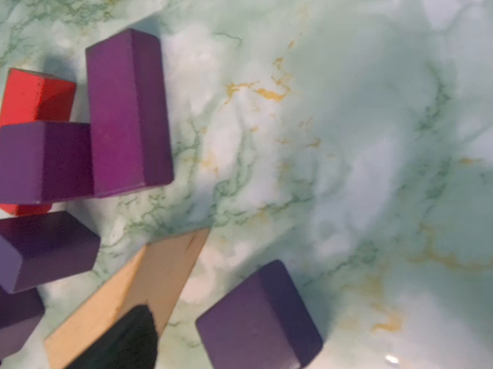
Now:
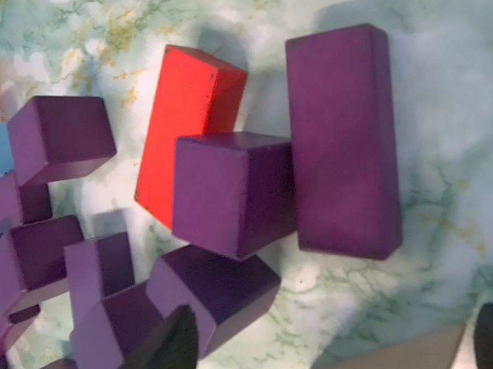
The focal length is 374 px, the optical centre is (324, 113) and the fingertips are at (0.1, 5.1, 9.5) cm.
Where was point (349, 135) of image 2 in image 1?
[123, 105]
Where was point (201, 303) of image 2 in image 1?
[19, 252]
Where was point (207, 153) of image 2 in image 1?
[19, 129]
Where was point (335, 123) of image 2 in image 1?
[114, 99]
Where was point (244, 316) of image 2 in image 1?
[57, 261]
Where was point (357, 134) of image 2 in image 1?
[127, 103]
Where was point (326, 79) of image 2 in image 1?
[108, 70]
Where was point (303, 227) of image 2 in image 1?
[96, 178]
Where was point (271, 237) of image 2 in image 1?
[77, 193]
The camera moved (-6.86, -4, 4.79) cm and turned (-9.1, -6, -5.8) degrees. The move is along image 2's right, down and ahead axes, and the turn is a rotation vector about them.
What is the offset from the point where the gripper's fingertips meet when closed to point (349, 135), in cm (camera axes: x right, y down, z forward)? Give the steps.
In image 1: (123, 105)
Lens distortion: small
Corrected for the turn = (123, 105) rotated by (9.1, 6, 5.8) degrees = (172, 29)
Disparity in x = 172 - 349 = -177 px
Pixels from centre = 172 - 324 = -152 px
Depth = (focal length * move right - pixels from centre * move ahead) / disparity = (374 * (-6.86) - (-152) * 4.79) / (-177) = (-2565.64 - (-728.08)) / (-177) = -1837.56 / (-177) = 10.4 cm
Right of the camera = (x - centre x) * depth / focal length = (349 - 324) * 10.4 / 374 = 0.7 cm
Down from the camera = (y - centre y) * depth / focal length = (135 - 113) * 10.4 / 374 = 0.6 cm
Offset = (right, down, depth) - fingertips = (0.7, 0.6, 10.4) - (0.1, 5.1, 9.5) = (0.6, -4.5, 0.9) cm
If I closed now, would that point be between the fingertips? no
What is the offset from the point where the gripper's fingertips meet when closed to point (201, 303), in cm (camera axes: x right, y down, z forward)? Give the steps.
In image 1: (19, 252)
Lens distortion: small
Corrected for the turn = (19, 252) rotated by (9.1, 6, 5.8) degrees = (81, 154)
Disparity in y = 154 - 303 = -149 px
Pixels from centre = 154 - 113 = 41 px
Depth = (focal length * move down - pixels from centre * move ahead) / disparity = (374 * (-4) - 41 * 4.79) / (-149) = (-1496 - 196.39) / (-149) = -1692.39 / (-149) = 11.4 cm
Right of the camera ~ -3.8 cm
Down from the camera ~ 5.4 cm
Offset = (right, down, depth) - fingertips = (-3.8, 5.4, 11.4) - (0.1, 5.1, 9.5) = (-3.9, 0.3, 1.9) cm
If I closed now, would that point be between the fingertips? maybe
